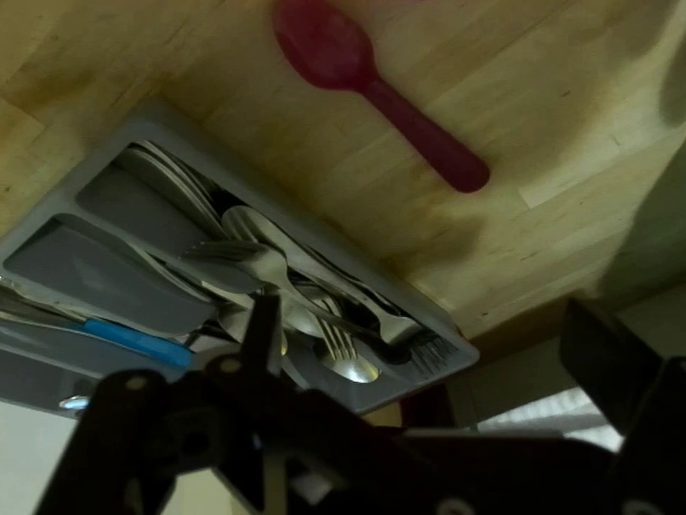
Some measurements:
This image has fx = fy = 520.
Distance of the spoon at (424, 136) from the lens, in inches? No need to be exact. About 11 inches from the camera.
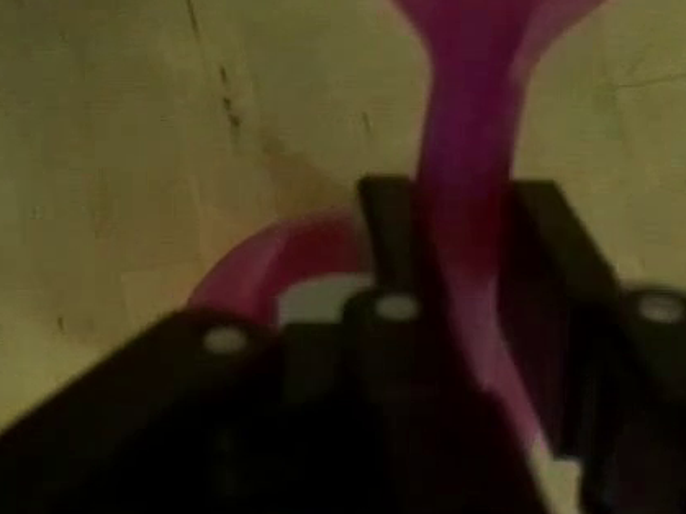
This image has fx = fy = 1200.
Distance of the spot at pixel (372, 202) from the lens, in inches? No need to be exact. About 6 inches from the camera.
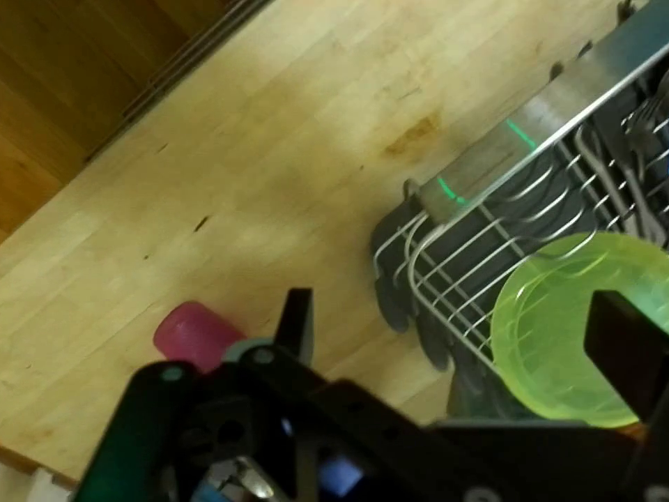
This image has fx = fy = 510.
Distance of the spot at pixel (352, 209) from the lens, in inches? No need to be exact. About 20 inches from the camera.
